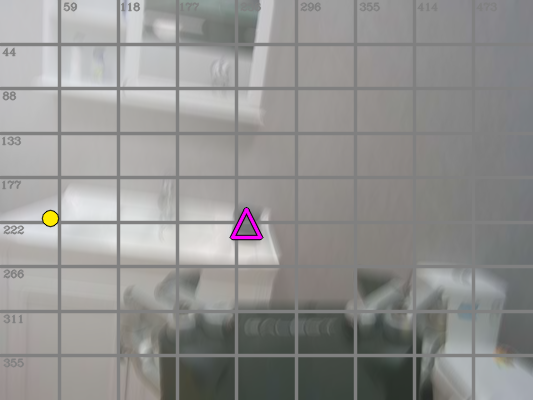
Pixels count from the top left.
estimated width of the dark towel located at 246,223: 82 mm.
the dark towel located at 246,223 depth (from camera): 1235 mm.
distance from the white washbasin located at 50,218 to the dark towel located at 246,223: 672 mm.
